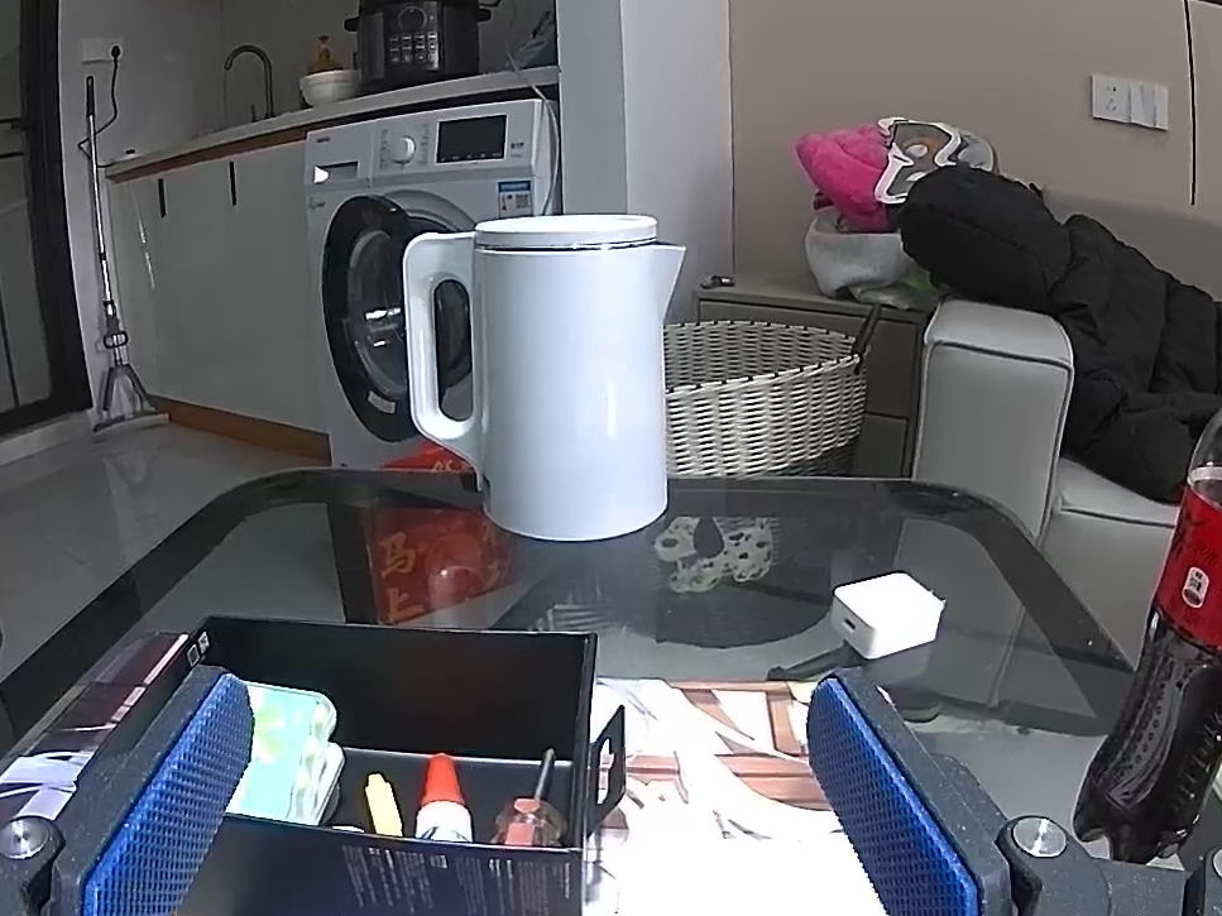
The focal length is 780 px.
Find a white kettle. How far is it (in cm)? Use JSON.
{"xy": [561, 437], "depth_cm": 54.1}
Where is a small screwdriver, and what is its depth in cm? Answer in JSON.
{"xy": [527, 820], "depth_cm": 27.0}
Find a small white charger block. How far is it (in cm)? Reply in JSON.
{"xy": [885, 614], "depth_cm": 40.2}
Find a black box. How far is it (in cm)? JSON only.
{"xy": [484, 700], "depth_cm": 32.4}
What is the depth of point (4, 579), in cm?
141.4
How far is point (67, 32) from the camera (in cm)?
193.3
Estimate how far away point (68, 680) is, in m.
0.406
